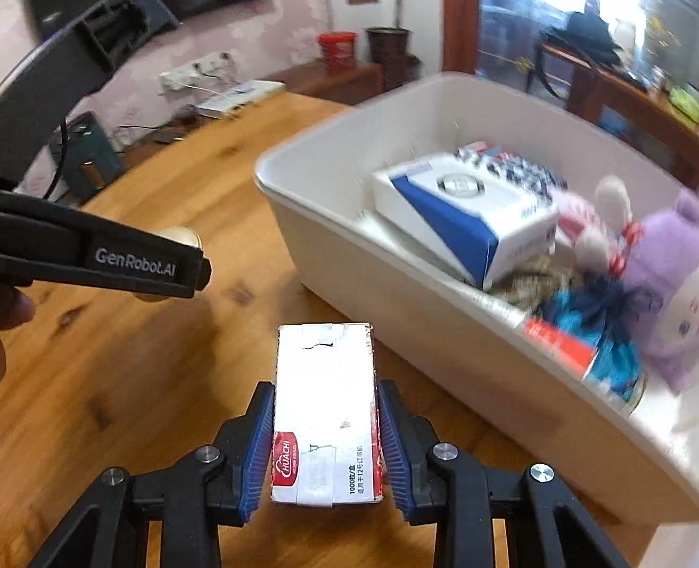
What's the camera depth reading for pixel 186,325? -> ~204 millimeters
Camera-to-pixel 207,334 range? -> ~200 millimeters
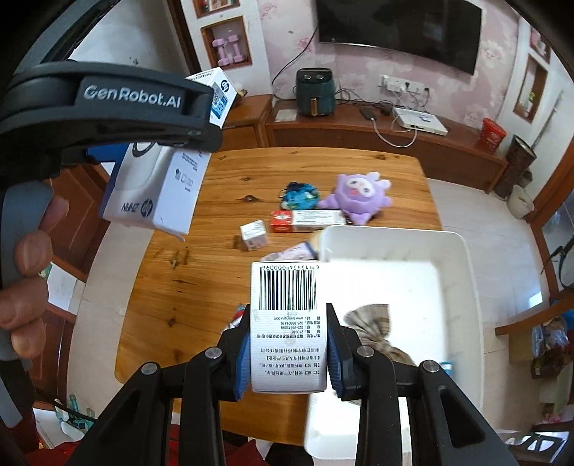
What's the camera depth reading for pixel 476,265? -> ~962 millimeters
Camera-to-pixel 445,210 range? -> ~1158 millimeters
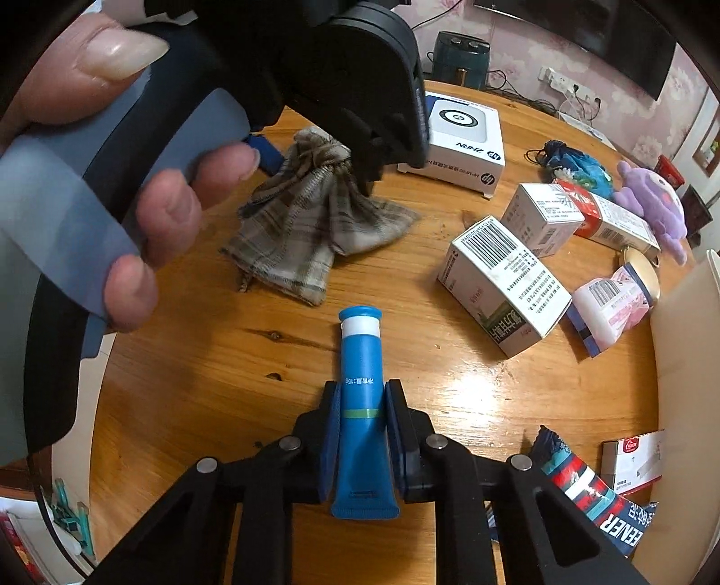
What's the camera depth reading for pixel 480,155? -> ~167 millimeters
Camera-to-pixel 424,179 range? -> ~192 millimeters
